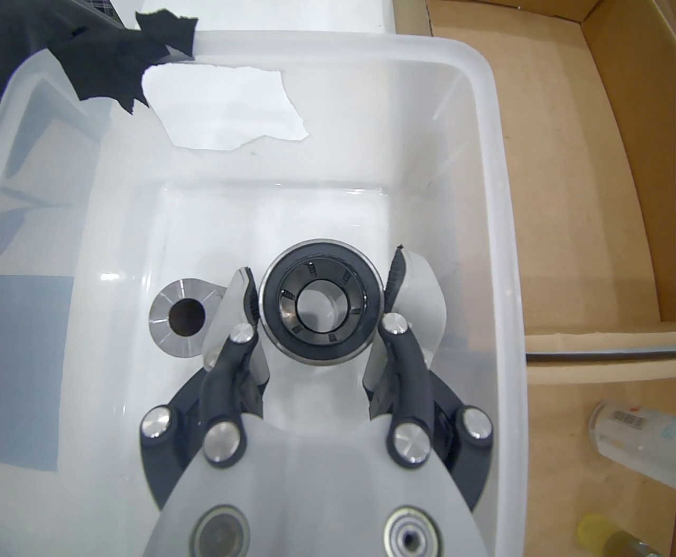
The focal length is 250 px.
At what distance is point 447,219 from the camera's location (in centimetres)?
11.4

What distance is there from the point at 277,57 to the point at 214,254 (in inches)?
4.96

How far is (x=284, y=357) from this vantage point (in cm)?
16.8

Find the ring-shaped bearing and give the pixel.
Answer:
[322, 308]

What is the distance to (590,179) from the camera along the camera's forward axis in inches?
7.45

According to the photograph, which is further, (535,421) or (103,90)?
(535,421)

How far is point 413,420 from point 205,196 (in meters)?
0.19

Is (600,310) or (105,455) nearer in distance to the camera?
(105,455)

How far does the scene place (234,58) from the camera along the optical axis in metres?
0.10

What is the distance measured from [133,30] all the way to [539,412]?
11.68 inches

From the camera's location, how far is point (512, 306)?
79 millimetres

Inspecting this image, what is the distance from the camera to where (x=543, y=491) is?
5.84 inches

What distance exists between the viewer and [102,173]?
15.2cm

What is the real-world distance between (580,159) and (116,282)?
0.37 meters

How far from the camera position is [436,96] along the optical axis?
109 millimetres

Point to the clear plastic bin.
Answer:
[491, 210]

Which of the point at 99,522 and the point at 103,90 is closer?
the point at 103,90

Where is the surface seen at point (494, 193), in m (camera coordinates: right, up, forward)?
(0.057, 0.026, 0.086)

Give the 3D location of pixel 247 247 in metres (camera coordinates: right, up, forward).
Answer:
(-0.059, 0.015, 0.179)
